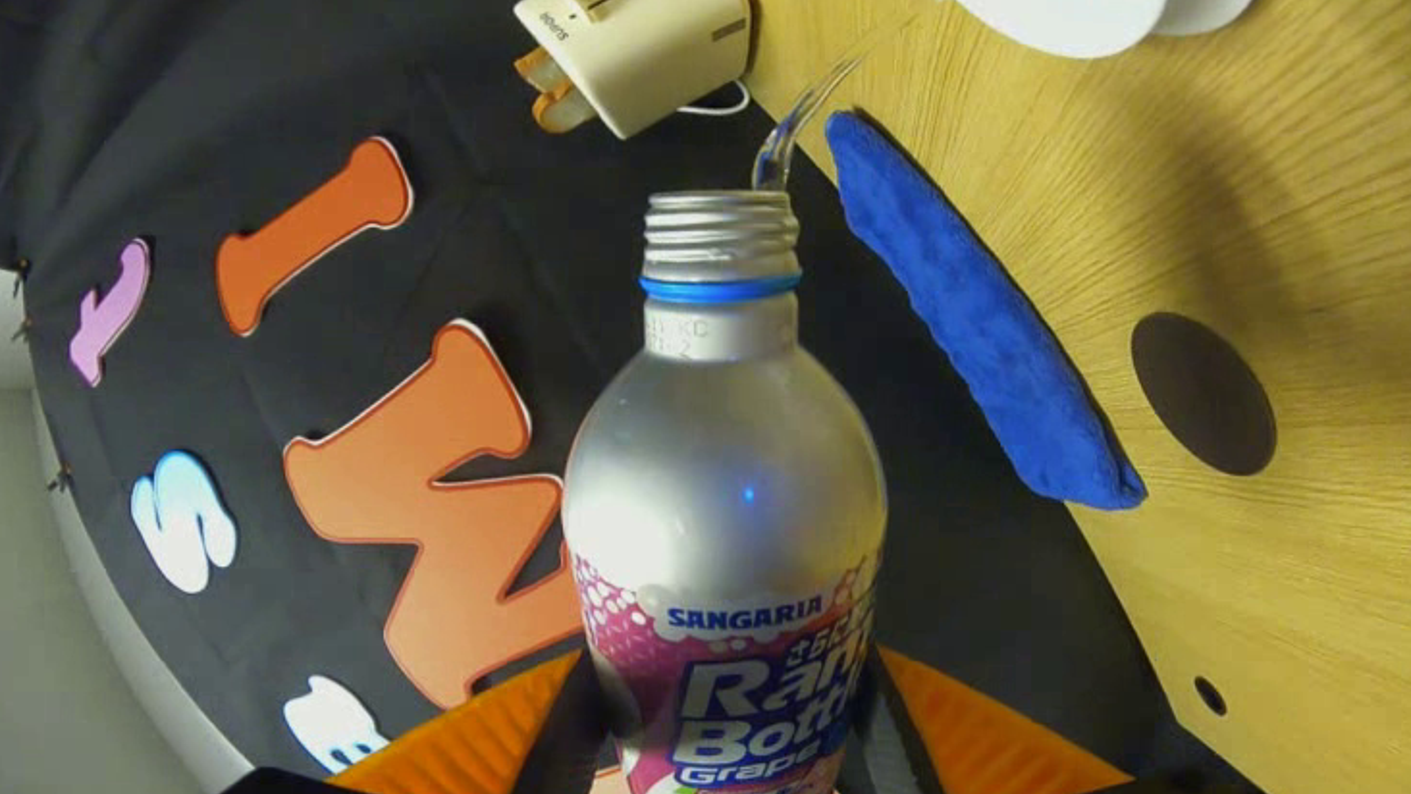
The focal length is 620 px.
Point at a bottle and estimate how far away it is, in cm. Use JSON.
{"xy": [727, 478], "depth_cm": 8.8}
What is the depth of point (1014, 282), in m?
0.355
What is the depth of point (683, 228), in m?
0.089
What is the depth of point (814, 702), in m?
0.101
